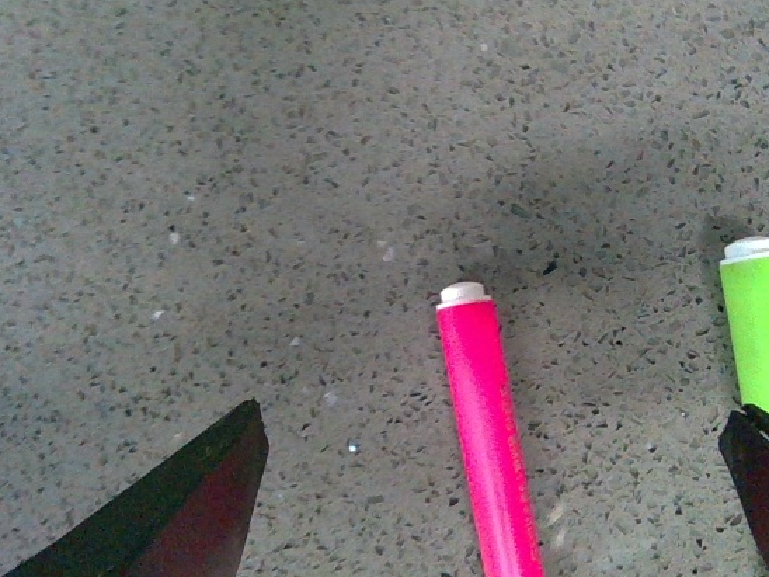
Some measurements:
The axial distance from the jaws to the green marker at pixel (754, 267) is 0.051 meters.
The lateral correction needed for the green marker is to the right.
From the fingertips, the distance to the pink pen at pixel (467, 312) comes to 0.055 meters.
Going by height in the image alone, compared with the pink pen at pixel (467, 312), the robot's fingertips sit lower.
